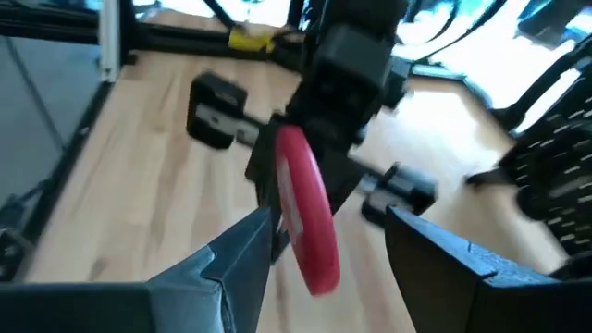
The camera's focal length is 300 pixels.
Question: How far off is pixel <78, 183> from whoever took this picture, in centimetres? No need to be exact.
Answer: 34 centimetres.

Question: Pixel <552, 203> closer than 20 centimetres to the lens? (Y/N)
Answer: N.

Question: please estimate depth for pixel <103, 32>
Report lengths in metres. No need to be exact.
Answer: 0.47 metres.

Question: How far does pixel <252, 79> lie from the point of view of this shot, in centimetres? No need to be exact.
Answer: 56 centimetres.

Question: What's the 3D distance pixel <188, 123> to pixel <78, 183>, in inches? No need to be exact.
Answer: 9 inches.

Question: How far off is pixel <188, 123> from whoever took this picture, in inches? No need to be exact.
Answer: 8 inches.

